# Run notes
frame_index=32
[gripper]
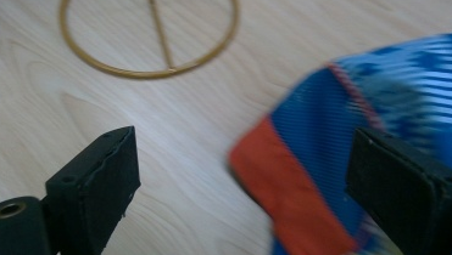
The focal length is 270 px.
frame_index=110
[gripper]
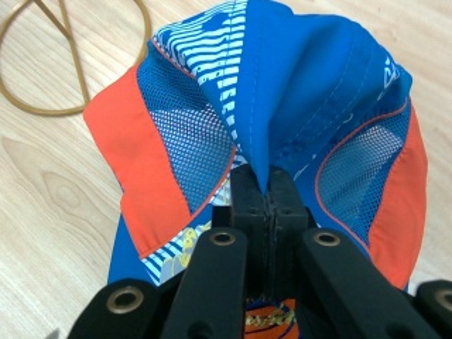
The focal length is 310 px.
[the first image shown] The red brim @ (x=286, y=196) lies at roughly 163 mm from the camera.
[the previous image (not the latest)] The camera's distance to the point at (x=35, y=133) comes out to 178 mm.
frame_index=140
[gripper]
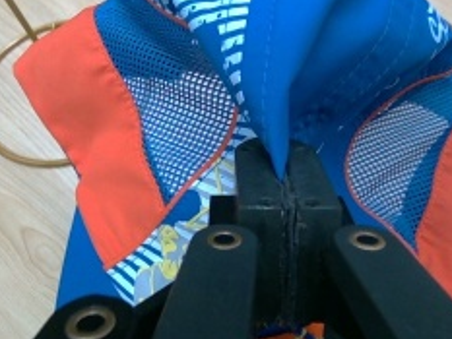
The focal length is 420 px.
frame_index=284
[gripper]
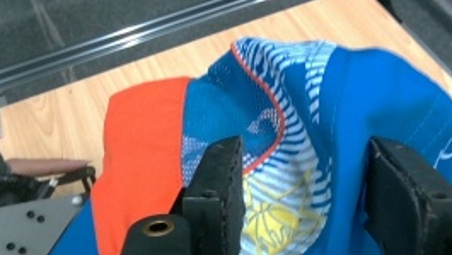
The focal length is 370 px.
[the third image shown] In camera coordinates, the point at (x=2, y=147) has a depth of 355 mm.
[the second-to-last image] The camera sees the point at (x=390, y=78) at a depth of 128 mm.
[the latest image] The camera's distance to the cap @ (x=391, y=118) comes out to 112 mm.
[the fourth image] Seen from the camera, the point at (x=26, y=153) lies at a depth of 423 mm.
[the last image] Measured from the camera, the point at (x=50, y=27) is 1392 mm away.
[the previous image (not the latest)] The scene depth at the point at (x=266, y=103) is 98 mm.
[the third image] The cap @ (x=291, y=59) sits 103 mm from the camera.
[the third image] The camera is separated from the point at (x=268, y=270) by 83 mm.
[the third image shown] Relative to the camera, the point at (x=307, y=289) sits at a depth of 83 mm.
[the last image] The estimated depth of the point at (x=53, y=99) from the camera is 459 mm.
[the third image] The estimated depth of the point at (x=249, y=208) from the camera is 81 mm.
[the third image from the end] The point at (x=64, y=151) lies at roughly 264 mm from the camera.
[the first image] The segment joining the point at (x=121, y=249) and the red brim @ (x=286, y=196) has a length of 102 mm.
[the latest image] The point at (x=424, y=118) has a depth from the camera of 117 mm.
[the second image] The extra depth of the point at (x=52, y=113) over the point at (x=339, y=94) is 152 mm.
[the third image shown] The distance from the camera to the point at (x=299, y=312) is 85 mm.
